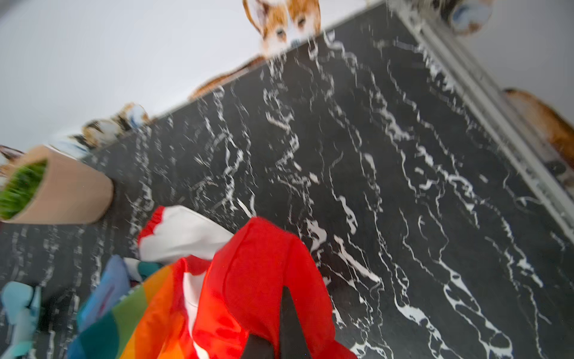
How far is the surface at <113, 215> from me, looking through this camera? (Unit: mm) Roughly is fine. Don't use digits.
Four hundred forty millimetres.
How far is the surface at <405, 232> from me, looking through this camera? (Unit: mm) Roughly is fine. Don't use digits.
Two hundred sixty-one millimetres.
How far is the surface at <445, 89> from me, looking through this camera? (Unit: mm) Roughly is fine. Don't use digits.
Two hundred ninety-eight millimetres.
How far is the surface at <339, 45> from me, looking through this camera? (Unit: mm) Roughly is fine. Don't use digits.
Three hundred eighty-three millimetres.
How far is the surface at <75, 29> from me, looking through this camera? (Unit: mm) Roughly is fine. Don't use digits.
Three hundred forty-three millimetres.
